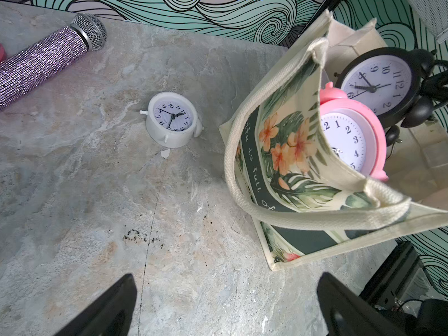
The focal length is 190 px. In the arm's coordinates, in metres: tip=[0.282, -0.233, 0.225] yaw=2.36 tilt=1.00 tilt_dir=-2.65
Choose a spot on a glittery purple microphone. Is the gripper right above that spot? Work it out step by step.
Glittery purple microphone: at (9, 79)
Going straight down, the gripper lands at: (163, 273)
Gap right in the picture ≈ -0.239 m
Gap up in the picture ≈ 0.219 m
Picture right, in the arm's axes = (cos(yaw), sin(yaw)) = (cos(2.36), sin(2.36)) = (-0.710, 0.704)
Picture up, in the arm's axes = (-sin(yaw), cos(yaw)) = (-0.704, -0.710)
Move = gap right × picture right + gap up × picture up = -0.239 × (-0.710, 0.704) + 0.219 × (-0.704, -0.710) = (0.016, -0.324) m
Target = tip + move = (0.282, -0.233) + (0.016, -0.324) = (0.298, -0.557) m
Length of the move = √(0.016² + (-0.324)²) = 0.324 m
Lined up (within 0.02 m)? 0.324 ≥ 0.02, so no
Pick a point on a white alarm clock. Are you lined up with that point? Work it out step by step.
White alarm clock: at (173, 123)
Going straight down, the gripper lands at: (163, 273)
Gap right in the picture ≈ -0.021 m, after correcting for the viewing angle (in raw pixels, the point is right of the landing spot)
Gap up in the picture ≈ 0.221 m
Picture right, in the arm's axes = (cos(yaw), sin(yaw)) = (cos(2.36), sin(2.36)) = (-0.710, 0.704)
Picture up, in the arm's axes = (-sin(yaw), cos(yaw)) = (-0.704, -0.710)
Move = gap right × picture right + gap up × picture up = -0.021 × (-0.710, 0.704) + 0.221 × (-0.704, -0.710) = (-0.141, -0.172) m
Target = tip + move = (0.282, -0.233) + (-0.141, -0.172) = (0.141, -0.405) m
Length of the move = √((-0.141)² + (-0.172)²) = 0.222 m
Lined up (within 0.02 m)? 0.222 ≥ 0.02, so no
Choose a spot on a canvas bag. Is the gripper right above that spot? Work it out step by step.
Canvas bag: at (323, 211)
Going straight down, the gripper lands at: (163, 273)
Gap right in the picture ≈ 0.115 m
Gap up in the picture ≈ 0.051 m
Picture right, in the arm's axes = (cos(yaw), sin(yaw)) = (cos(2.36), sin(2.36)) = (-0.710, 0.704)
Picture up, in the arm's axes = (-sin(yaw), cos(yaw)) = (-0.704, -0.710)
Move = gap right × picture right + gap up × picture up = 0.115 × (-0.710, 0.704) + 0.051 × (-0.704, -0.710) = (-0.118, 0.045) m
Target = tip + move = (0.282, -0.233) + (-0.118, 0.045) = (0.164, -0.188) m
Length of the move = √((-0.118)² + 0.045²) = 0.126 m
Lined up (within 0.02 m)? 0.126 ≥ 0.02, so no
